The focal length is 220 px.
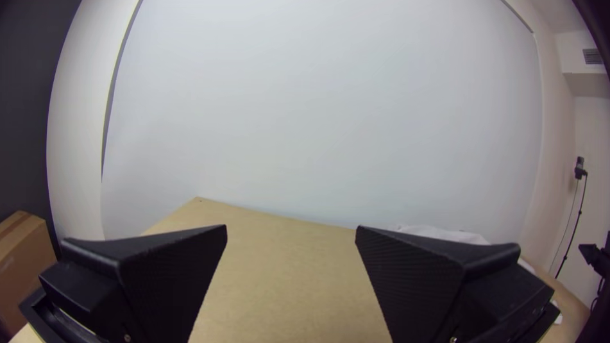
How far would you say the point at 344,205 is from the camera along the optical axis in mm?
589

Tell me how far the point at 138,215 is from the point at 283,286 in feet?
1.807

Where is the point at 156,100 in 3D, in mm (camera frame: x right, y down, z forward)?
(-410, -202, 495)

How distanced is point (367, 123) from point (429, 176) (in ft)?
0.840

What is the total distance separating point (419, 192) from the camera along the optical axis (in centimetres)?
60.0

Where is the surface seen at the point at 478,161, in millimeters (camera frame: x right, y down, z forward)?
(607, -37, 595)

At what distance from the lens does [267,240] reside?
43.0cm

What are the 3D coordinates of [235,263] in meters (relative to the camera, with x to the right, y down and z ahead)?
(-0.111, 0.148, 0.322)

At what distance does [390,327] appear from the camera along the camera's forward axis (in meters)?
0.070

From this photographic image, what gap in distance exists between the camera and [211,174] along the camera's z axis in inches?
21.45

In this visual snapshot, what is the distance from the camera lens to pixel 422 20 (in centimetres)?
48.3

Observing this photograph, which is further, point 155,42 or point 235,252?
point 155,42

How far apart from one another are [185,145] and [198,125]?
0.066m

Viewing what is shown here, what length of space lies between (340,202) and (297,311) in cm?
36.9

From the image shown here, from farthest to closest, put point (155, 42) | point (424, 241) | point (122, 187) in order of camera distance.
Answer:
point (122, 187)
point (155, 42)
point (424, 241)

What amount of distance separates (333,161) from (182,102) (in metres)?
0.431

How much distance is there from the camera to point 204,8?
45.3 centimetres

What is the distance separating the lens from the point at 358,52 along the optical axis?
508 mm

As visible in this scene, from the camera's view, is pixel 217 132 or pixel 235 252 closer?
pixel 235 252

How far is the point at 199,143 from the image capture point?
528 millimetres

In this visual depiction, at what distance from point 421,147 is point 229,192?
1.783ft

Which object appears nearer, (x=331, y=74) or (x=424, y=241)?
(x=424, y=241)

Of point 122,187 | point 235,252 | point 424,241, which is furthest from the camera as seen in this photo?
point 122,187
